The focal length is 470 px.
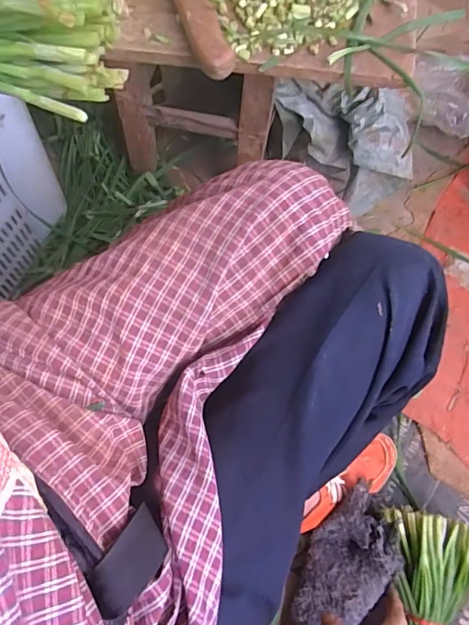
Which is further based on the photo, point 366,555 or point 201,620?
point 366,555

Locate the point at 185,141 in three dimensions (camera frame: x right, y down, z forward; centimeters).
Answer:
(-9.8, -34.0, 95.0)

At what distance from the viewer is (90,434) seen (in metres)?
0.335

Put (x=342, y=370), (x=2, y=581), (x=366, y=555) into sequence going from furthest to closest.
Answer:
(x=366, y=555)
(x=342, y=370)
(x=2, y=581)

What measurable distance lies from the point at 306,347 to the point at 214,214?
12.3 cm

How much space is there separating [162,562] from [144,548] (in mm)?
16

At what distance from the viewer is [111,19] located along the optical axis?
275mm

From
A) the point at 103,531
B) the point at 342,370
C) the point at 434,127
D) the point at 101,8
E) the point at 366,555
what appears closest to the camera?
the point at 101,8

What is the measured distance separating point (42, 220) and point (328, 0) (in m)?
0.506

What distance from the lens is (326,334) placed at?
12.95 inches

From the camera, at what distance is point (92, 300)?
13.98 inches

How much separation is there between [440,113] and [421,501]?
685 millimetres

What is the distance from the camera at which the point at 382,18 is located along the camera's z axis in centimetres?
50.0

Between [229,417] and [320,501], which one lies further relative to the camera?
[320,501]

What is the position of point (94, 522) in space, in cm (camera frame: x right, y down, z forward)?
(-9.2, 13.8, 30.0)

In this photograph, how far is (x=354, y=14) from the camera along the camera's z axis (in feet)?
1.625

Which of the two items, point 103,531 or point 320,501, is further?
point 320,501

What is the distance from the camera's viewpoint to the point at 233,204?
14.21 inches

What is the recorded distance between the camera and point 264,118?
2.222 ft

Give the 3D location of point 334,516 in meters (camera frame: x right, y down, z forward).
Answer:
(0.139, 0.283, 0.637)

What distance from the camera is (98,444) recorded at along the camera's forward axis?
0.336m

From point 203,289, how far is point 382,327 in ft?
0.436

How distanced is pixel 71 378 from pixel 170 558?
0.146 meters
